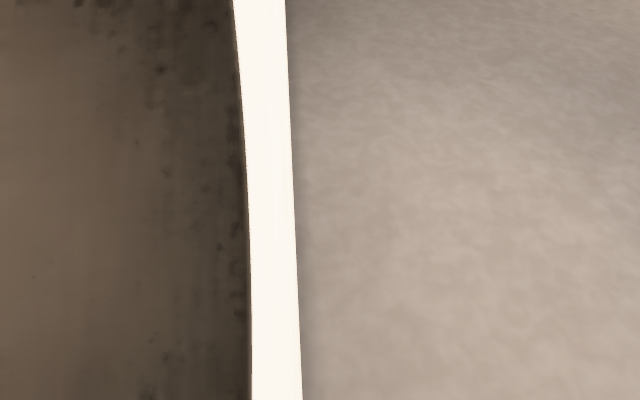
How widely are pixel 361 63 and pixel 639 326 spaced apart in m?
1.052

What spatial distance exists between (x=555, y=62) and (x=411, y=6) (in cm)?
61.0

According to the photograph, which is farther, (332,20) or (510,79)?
(332,20)

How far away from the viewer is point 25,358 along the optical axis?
86 mm

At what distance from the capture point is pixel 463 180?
1002 mm

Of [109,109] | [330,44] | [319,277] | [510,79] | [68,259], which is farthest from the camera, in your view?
[330,44]

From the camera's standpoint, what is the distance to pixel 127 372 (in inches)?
5.32

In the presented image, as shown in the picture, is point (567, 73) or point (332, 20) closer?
point (567, 73)

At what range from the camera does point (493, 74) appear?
1.305 m

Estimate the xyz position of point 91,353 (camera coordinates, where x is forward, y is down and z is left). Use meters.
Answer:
(0.113, 0.046, 0.068)

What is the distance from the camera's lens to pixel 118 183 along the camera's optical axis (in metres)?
0.135

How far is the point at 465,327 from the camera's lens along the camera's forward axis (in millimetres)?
760

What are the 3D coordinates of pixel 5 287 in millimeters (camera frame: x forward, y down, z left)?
(81, 19, 67)

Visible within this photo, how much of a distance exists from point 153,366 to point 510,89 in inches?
54.01

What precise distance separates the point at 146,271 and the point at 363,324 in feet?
2.168

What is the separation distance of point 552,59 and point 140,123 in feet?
5.235

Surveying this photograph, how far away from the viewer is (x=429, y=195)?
3.175ft

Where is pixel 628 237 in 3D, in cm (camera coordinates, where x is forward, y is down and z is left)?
(90.3, 9.0, -73.6)

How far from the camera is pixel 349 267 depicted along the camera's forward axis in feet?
2.744

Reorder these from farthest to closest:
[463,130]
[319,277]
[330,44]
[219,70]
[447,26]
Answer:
[447,26]
[330,44]
[463,130]
[319,277]
[219,70]

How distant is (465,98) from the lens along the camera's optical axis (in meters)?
1.219

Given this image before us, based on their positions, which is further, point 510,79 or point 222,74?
point 510,79

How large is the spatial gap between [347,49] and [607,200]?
36.85 inches
